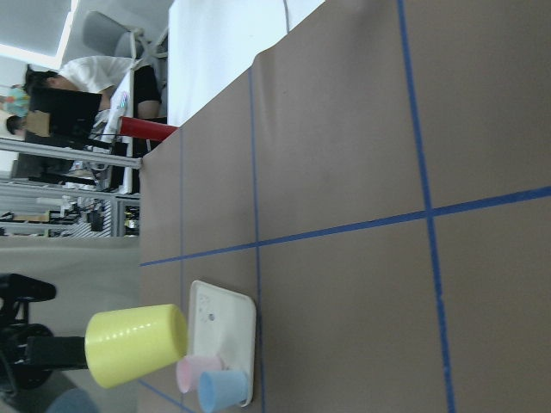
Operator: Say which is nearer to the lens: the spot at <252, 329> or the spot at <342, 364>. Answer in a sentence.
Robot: Checking the spot at <252, 329> against the spot at <342, 364>, the one with less depth is the spot at <342, 364>.
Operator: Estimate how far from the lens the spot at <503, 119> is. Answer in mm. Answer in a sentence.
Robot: The spot at <503, 119> lies at roughly 433 mm from the camera.
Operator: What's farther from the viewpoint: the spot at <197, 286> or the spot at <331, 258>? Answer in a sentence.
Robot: In this photo, of the spot at <197, 286> and the spot at <331, 258>, the more distant one is the spot at <197, 286>.
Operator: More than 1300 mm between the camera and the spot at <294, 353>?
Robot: no
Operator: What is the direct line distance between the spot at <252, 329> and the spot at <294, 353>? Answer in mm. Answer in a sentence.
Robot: As the crow flies, the spot at <252, 329> to the spot at <294, 353> is 135 mm.
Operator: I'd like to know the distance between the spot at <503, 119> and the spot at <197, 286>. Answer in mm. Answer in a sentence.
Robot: The spot at <503, 119> and the spot at <197, 286> sit about 812 mm from each other.
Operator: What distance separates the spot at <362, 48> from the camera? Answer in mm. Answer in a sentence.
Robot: The spot at <362, 48> is at a depth of 613 mm.
